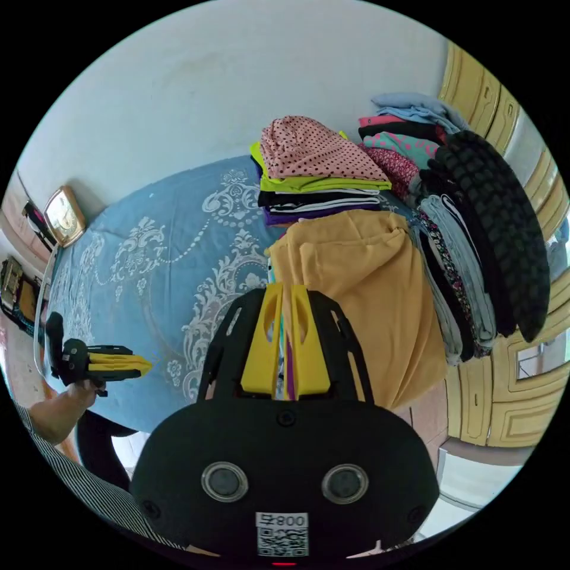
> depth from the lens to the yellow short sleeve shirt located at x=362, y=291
0.306 m
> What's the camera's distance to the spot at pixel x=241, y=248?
0.473 m
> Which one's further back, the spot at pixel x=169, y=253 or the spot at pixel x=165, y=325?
the spot at pixel x=169, y=253
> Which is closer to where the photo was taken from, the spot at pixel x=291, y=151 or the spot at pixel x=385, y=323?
the spot at pixel x=385, y=323
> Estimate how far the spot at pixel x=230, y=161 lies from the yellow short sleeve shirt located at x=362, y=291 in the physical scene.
0.855 m
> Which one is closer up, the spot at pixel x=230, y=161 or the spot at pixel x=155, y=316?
the spot at pixel x=155, y=316
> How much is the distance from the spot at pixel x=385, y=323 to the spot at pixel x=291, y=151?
0.462 m
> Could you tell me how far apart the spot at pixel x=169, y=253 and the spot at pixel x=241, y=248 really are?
0.261 m
